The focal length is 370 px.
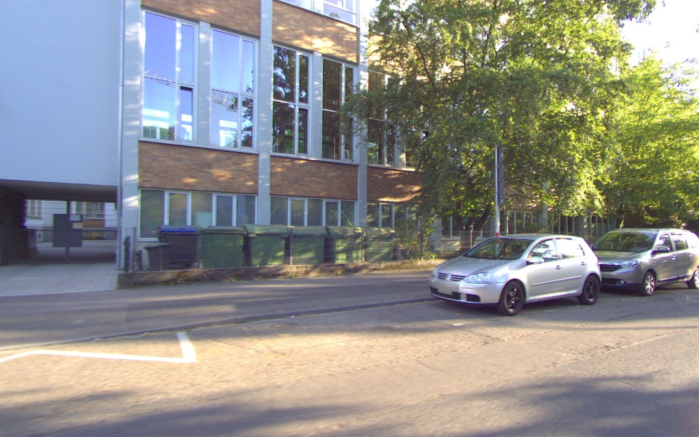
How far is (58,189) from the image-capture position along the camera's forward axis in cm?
1628

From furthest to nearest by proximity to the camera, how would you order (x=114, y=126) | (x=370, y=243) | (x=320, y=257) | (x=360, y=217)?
(x=360, y=217)
(x=114, y=126)
(x=370, y=243)
(x=320, y=257)

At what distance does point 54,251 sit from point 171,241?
12528 millimetres

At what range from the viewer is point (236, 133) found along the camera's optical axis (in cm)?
1465

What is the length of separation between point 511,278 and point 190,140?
1182cm

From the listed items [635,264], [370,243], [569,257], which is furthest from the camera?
[370,243]

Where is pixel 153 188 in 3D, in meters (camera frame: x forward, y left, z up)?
(13.20, 6.86, 0.98)

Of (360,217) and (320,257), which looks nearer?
(320,257)

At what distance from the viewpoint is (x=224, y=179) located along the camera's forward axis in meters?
14.2

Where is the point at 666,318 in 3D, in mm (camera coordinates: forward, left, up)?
(6429, -5509, -1674)

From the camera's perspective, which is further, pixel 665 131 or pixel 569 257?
pixel 665 131

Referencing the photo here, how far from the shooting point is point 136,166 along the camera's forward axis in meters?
12.8

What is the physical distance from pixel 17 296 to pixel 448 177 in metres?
11.8

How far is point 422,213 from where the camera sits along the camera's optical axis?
15.8 meters

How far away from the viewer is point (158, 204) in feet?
43.6

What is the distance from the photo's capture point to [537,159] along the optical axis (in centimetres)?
1307

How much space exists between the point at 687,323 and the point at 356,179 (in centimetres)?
1269

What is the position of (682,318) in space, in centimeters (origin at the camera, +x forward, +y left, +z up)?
(652, -586, -169)

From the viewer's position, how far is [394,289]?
9043 mm

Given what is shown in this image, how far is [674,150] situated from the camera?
61.6ft

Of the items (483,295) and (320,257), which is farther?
(320,257)

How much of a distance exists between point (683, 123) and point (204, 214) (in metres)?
23.2

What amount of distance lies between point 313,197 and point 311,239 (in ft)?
15.4
